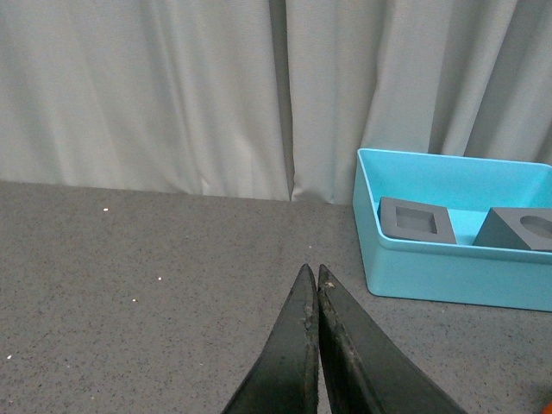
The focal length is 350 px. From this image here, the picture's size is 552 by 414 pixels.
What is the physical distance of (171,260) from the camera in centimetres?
48.3

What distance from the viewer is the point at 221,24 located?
1.543 ft

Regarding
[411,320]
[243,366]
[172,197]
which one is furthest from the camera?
[172,197]

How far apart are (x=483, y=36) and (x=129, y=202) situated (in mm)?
592

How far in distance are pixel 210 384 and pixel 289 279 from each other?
168mm

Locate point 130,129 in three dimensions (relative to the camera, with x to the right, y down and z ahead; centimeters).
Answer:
(-23.7, -13.5, 56.1)

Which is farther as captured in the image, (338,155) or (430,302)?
(338,155)

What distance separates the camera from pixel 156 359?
35.9 centimetres

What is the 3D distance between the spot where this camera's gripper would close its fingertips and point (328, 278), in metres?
0.011

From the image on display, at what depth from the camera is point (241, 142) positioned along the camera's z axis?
1.881 feet

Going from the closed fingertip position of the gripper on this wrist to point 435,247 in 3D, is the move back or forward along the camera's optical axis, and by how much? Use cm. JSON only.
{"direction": "forward", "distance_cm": 27.2}

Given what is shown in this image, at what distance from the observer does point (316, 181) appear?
1.934ft

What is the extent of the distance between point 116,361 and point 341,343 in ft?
1.177

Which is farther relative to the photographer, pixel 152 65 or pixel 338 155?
pixel 338 155

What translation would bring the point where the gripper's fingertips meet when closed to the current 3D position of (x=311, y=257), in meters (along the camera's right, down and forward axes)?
(0.042, 0.048, 0.399)

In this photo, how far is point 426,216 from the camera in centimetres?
45.8

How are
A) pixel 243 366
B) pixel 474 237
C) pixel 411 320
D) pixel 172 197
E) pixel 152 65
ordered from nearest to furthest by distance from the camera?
pixel 243 366, pixel 411 320, pixel 152 65, pixel 474 237, pixel 172 197

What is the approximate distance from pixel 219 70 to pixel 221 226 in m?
0.237

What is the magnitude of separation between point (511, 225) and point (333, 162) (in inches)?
10.65

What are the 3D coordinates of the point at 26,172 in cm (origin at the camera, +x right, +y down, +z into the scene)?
(-45.4, -7.1, 62.1)

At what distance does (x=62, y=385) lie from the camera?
33.2 centimetres

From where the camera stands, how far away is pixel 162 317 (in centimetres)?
40.2

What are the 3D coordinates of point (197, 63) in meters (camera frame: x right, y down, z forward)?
(-0.113, -0.216, 0.498)

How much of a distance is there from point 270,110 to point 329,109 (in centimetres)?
8.9

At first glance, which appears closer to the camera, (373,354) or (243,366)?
(373,354)

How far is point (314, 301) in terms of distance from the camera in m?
0.082

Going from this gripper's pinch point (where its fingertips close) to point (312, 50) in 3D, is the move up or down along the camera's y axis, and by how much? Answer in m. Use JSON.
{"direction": "up", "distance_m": 0.238}
